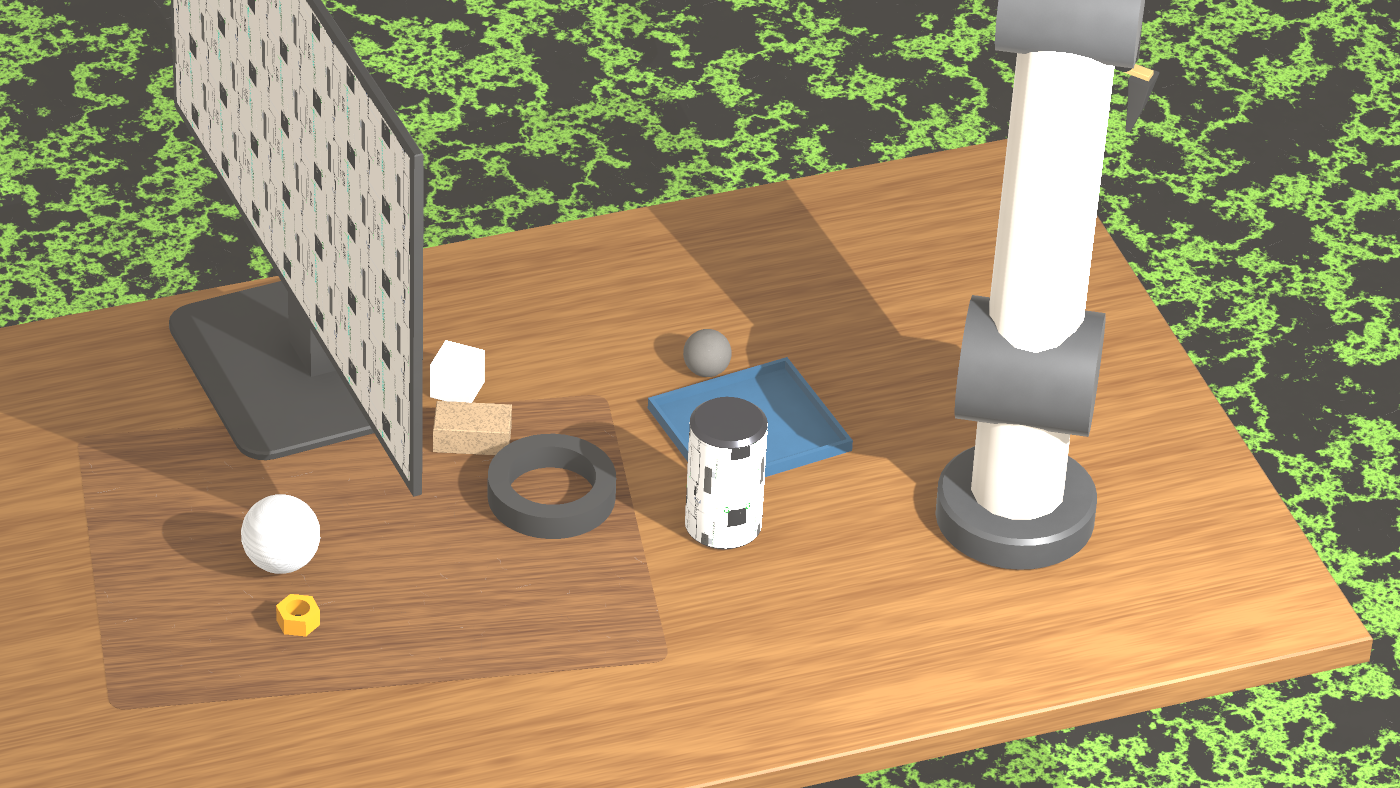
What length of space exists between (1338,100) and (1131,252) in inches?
16.10

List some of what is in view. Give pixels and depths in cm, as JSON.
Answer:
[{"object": "ball", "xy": [707, 353], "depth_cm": 461.7}, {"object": "box", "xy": [471, 427], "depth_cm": 453.9}]

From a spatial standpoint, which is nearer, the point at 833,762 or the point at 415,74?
the point at 833,762

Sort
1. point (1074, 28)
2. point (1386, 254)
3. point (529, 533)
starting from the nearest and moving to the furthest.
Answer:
point (1074, 28), point (529, 533), point (1386, 254)

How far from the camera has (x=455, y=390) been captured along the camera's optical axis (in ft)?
15.07

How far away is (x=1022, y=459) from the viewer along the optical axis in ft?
14.50

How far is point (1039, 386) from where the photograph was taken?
14.285 feet

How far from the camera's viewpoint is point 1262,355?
5.95 meters

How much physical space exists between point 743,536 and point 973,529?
19.6 cm

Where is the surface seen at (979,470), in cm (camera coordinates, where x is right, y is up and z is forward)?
(23.8, -6.5, 445.7)

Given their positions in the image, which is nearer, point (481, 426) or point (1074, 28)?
point (1074, 28)

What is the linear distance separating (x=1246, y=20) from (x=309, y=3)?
2361 mm

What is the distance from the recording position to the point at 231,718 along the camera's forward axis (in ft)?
14.08

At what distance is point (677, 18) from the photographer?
252.04 inches

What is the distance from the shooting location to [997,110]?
6283 millimetres

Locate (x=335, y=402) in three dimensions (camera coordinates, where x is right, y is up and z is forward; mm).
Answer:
(-319, -7, 4585)

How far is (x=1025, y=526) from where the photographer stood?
4.46 meters

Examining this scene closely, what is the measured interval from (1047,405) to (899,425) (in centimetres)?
27.0
